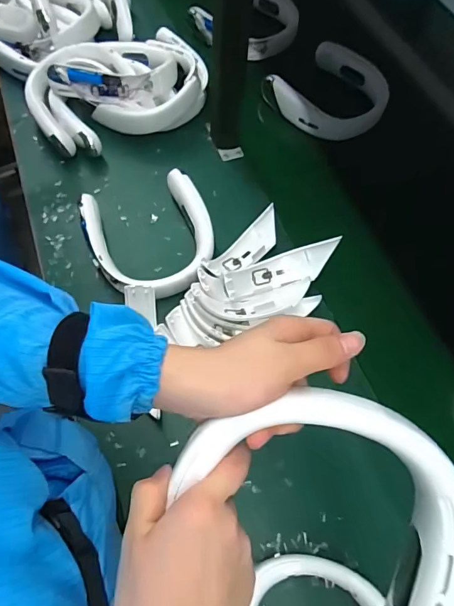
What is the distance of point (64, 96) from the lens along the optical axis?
2.489 ft

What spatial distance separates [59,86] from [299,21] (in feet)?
1.73

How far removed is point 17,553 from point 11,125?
775mm

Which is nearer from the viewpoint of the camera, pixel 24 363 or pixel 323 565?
pixel 24 363

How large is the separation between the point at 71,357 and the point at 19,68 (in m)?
0.81

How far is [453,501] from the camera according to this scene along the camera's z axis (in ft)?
0.84

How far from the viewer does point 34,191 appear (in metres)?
0.71

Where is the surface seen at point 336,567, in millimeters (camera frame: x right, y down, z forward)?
(117, 286, 469)

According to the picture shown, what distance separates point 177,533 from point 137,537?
1.00 inches

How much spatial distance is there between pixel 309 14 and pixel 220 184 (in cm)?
47.5

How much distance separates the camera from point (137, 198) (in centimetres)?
72.6

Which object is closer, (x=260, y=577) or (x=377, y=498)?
(x=260, y=577)

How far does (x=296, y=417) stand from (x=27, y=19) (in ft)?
2.19

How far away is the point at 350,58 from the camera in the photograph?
2.773 feet

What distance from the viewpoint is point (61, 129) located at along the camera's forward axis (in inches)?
27.91

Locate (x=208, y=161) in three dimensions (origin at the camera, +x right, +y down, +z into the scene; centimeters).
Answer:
(-3.7, -26.0, 77.7)

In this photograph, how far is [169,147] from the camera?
2.553 ft

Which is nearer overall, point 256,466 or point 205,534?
point 205,534

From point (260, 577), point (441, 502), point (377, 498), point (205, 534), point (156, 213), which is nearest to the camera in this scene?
point (205, 534)

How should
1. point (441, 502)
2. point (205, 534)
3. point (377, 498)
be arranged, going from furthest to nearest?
point (377, 498) > point (441, 502) > point (205, 534)

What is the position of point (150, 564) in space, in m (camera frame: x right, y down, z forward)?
(-0.043, 0.143, 0.230)

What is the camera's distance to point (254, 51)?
2.929ft

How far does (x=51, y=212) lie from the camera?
0.70 metres
